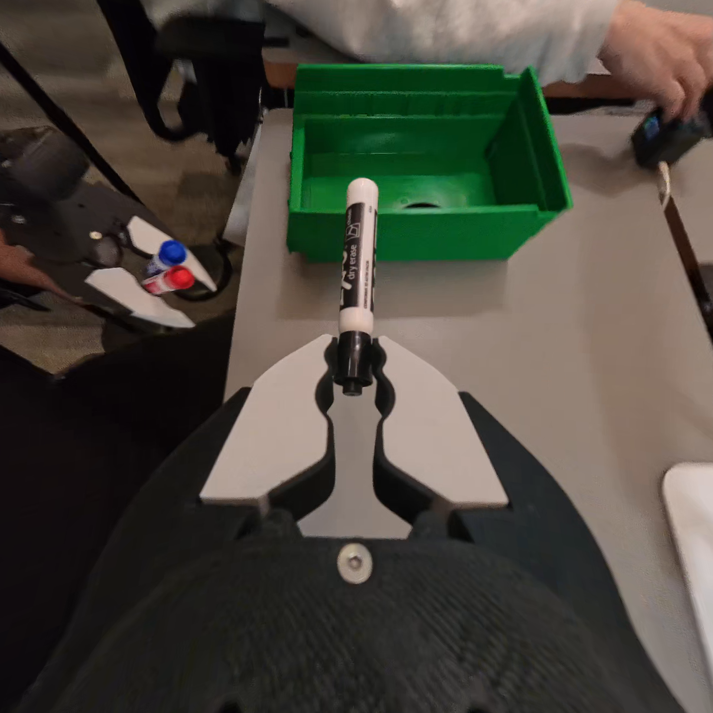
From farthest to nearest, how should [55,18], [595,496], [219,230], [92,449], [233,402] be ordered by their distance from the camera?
[55,18]
[219,230]
[92,449]
[595,496]
[233,402]

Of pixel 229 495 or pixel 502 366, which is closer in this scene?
pixel 229 495

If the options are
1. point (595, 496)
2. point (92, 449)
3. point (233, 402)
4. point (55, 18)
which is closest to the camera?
point (233, 402)

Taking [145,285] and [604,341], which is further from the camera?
[604,341]

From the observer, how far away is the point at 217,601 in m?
0.046

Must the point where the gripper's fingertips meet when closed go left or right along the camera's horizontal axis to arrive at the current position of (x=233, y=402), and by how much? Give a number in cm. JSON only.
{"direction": "left", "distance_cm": 3.7}

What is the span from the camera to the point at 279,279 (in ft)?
1.255

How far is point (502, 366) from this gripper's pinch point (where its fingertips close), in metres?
0.269

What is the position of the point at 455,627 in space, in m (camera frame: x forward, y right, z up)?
(0.043, 0.014, -0.039)

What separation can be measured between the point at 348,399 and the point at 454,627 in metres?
0.296

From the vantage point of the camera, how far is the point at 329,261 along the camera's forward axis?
0.389 metres

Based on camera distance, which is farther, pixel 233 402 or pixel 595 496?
pixel 595 496

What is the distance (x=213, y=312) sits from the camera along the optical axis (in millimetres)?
1143

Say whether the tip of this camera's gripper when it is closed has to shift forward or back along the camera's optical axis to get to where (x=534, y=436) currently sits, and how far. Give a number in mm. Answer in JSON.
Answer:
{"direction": "forward", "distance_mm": 182}

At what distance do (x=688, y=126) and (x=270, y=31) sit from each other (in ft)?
1.976

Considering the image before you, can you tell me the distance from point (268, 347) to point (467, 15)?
44.9 centimetres

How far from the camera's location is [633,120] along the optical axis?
0.472m

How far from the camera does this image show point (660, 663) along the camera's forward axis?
0.268 metres

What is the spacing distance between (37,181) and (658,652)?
0.593 metres

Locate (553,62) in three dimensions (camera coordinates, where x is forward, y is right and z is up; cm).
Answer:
(36.5, 24.0, 35.8)

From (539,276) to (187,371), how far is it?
1.715ft

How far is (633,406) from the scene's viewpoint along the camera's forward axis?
339 mm

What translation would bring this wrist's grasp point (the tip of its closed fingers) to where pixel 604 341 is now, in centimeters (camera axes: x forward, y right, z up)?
(21.7, 30.1, 1.1)

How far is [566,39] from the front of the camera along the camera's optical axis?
0.345m

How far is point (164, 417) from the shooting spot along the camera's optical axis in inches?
16.22

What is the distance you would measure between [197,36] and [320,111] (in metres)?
0.368

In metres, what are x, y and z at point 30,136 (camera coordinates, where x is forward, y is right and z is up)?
(0.170, -0.185, 0.125)
